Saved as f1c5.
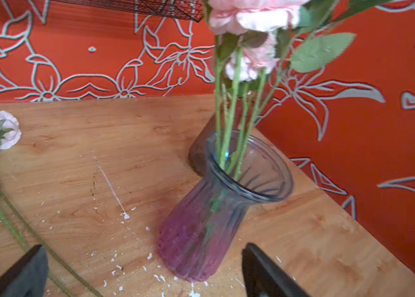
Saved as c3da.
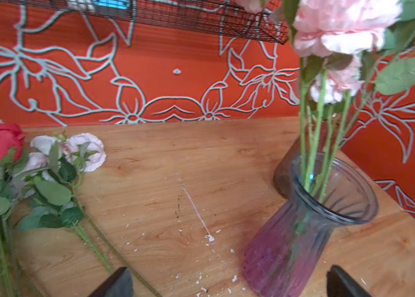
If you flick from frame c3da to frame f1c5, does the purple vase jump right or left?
left
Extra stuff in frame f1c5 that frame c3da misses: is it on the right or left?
right
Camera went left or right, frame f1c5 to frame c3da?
left
